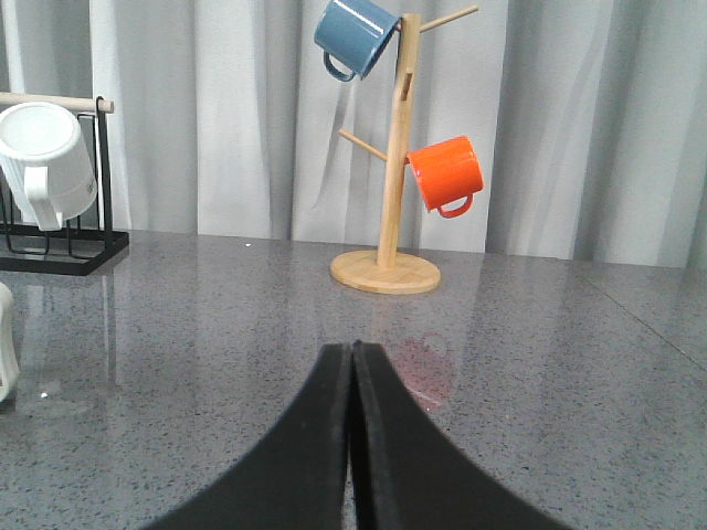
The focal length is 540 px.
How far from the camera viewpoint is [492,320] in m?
0.543

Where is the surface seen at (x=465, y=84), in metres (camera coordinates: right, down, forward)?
(0.149, -0.216, 0.704)

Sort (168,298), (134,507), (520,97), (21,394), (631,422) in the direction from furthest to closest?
(520,97) > (168,298) > (631,422) > (21,394) > (134,507)

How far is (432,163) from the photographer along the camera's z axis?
58.3 centimetres

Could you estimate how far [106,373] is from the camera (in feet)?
1.271

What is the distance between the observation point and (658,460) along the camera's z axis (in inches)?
13.64

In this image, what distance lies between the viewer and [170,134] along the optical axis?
29.87 inches

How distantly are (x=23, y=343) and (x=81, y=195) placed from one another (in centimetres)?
21.0

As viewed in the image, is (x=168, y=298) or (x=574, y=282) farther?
(x=574, y=282)

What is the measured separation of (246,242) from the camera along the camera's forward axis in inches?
28.55

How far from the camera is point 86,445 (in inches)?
12.30

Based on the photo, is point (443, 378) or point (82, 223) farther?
point (82, 223)

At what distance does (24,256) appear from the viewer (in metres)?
0.594

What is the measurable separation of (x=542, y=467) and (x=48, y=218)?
1.621 ft

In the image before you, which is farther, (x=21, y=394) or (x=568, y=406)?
(x=568, y=406)

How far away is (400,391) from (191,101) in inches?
28.52

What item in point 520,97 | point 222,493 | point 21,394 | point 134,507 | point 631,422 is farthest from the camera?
point 520,97

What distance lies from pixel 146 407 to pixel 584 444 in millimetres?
284

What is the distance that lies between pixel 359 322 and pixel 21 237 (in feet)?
1.389

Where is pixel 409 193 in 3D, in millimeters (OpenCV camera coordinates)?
(83, -81, 758)

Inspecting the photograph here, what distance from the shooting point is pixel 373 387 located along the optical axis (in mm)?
92

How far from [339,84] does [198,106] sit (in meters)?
0.194

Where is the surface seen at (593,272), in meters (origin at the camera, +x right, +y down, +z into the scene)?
(0.327, 0.027, 0.733)
